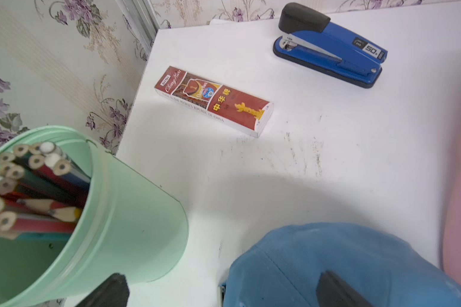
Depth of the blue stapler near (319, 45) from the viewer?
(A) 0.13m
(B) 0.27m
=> B
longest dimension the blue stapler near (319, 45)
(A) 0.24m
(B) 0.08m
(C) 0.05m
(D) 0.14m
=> D
